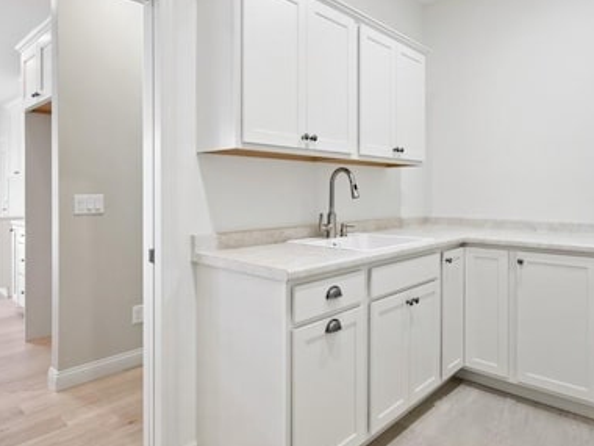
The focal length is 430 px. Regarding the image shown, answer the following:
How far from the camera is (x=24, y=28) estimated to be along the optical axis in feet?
14.0

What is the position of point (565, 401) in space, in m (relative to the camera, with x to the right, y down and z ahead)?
(1.47, 0.97, 2.27)

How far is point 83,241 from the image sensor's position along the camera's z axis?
2965 mm

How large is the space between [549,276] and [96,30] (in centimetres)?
317

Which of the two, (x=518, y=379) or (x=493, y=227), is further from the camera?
(x=493, y=227)

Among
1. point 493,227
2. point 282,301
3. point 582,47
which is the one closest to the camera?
point 282,301

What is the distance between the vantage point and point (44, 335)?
383cm

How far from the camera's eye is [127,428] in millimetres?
2411

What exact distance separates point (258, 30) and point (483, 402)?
2308mm

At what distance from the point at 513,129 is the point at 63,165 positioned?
3.01 m

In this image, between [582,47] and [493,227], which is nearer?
[582,47]

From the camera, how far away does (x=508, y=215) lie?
296 cm

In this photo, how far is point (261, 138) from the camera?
74.2 inches

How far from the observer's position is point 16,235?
478 centimetres

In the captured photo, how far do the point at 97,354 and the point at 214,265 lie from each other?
1611mm

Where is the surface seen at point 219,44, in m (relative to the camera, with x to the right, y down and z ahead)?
(-0.32, -0.77, 1.85)

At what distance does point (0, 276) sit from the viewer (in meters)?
5.28

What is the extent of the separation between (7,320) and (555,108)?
494cm

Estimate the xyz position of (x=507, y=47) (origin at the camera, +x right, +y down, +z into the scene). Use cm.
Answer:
(153, -127, 288)

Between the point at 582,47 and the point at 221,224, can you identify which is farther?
the point at 582,47

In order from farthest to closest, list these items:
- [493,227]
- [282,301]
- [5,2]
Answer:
[5,2] > [493,227] > [282,301]

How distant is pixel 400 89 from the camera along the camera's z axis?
2.64m

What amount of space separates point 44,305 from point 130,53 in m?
2.13
